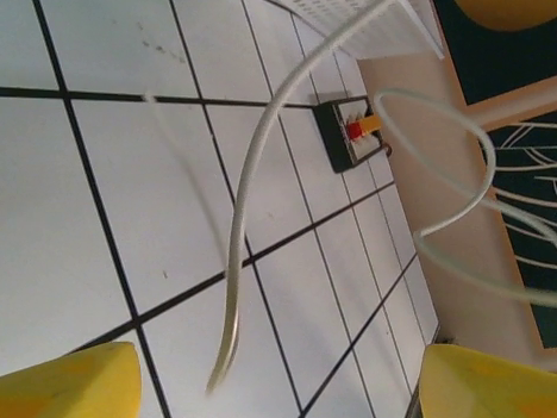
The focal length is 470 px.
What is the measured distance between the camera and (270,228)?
0.315 meters

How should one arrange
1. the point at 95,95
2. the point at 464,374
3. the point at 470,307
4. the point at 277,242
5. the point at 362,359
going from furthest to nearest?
1. the point at 470,307
2. the point at 362,359
3. the point at 277,242
4. the point at 95,95
5. the point at 464,374

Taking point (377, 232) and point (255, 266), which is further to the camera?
point (377, 232)

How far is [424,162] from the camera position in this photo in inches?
26.33

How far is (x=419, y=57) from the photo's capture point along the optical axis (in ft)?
2.157

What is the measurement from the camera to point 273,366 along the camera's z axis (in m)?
0.277

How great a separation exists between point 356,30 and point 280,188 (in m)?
0.209

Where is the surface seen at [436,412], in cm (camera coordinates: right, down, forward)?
(2.9, 3.8, 8.8)

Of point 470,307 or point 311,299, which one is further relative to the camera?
point 470,307

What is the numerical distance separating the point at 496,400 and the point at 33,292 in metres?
0.149

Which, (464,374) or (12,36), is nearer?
(464,374)

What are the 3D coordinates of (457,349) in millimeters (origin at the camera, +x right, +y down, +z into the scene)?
(33, 26, 88)

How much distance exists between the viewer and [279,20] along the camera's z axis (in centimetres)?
42.3

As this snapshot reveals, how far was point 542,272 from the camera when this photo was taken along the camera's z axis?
63.7 centimetres

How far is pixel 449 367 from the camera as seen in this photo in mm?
83

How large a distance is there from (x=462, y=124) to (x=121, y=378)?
64.7cm

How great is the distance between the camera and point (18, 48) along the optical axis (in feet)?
0.591

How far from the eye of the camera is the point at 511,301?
2.163 ft

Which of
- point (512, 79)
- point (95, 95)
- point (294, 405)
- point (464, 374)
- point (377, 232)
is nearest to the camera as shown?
point (464, 374)

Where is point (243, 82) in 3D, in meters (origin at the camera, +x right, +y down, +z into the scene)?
(-0.025, -0.090, 0.334)

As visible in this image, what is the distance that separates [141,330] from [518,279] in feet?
1.954

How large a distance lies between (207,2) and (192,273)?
0.630ft

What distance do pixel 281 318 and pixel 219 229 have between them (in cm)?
7.5
